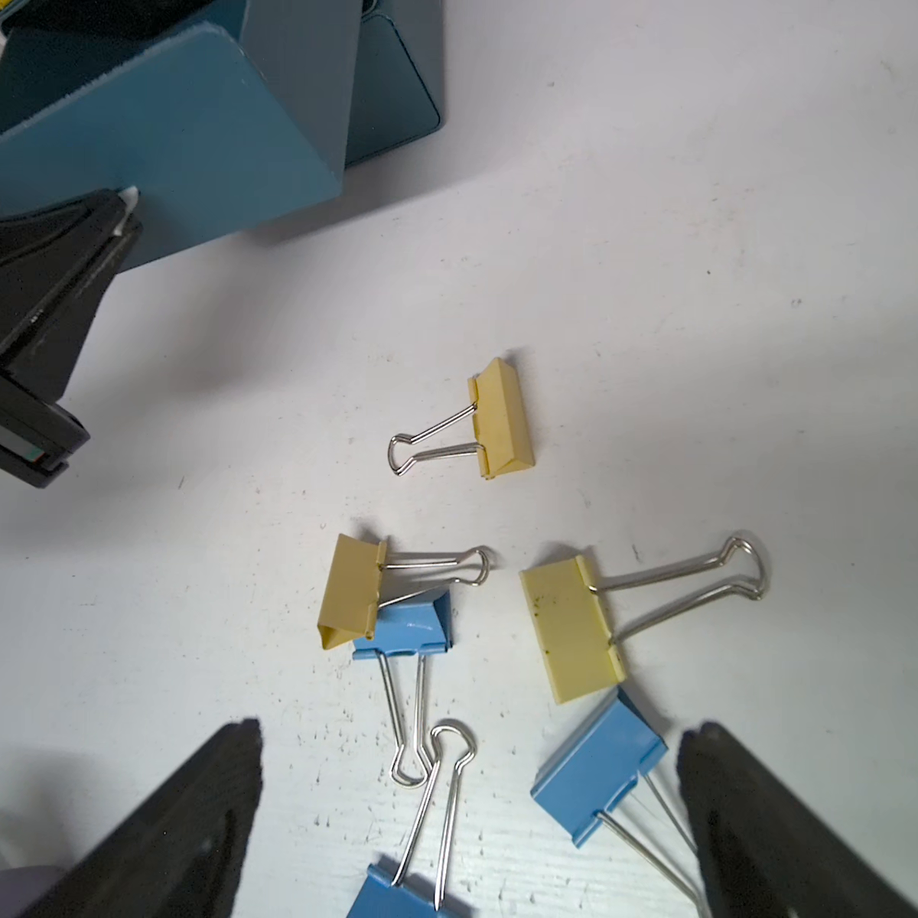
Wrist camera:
End to end, the blue clip at 613,750 spans about 5.1cm.
